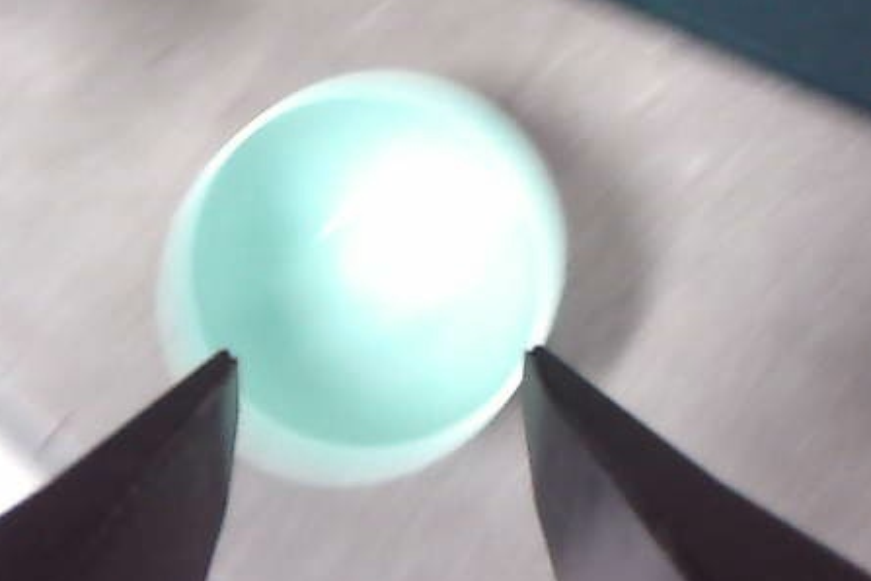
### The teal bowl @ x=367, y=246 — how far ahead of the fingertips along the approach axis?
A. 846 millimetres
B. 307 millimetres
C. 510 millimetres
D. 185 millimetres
D

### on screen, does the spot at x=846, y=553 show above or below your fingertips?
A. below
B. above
A

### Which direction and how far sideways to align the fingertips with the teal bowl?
4 millimetres left

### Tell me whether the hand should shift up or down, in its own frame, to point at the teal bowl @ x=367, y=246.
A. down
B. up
A

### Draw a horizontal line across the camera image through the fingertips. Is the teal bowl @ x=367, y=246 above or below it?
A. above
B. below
A

